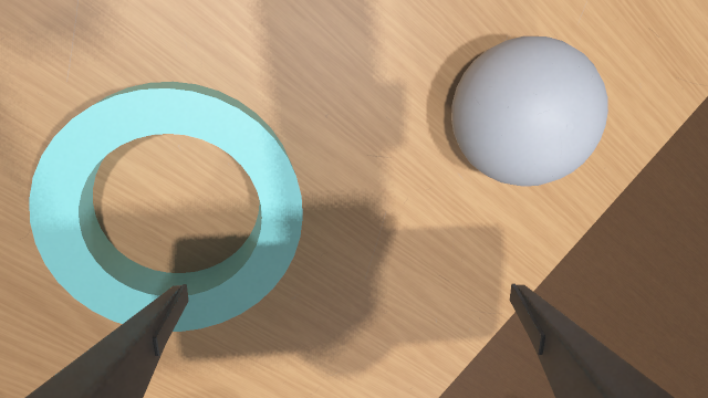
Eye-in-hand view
> Measure the ball at pixel (529, 111) to the spot at pixel (481, 291), straight line.
A) 23.5 centimeters
B) 41.6 centimeters
C) 73.6 centimeters
D) 13.3 centimeters
D
> From where this photo was taken, how far away is the ball at pixel (529, 111)?
A) 20.7 centimeters
B) 30.0 centimeters
A
> is the spot at pixel (481, 291) behind the spot at pixel (351, 30) depth-wise
A) No
B) Yes
B
> The spot at pixel (215, 64) and the spot at pixel (309, 309): how much farther off is the second one?
A) 7.7 centimeters
B) 5.0 centimeters
B
> Please estimate how far the spot at pixel (351, 30) lies from the spot at pixel (574, 110).
A) 3.7 centimeters
B) 10.5 centimeters
C) 5.3 centimeters
D) 7.4 centimeters
B
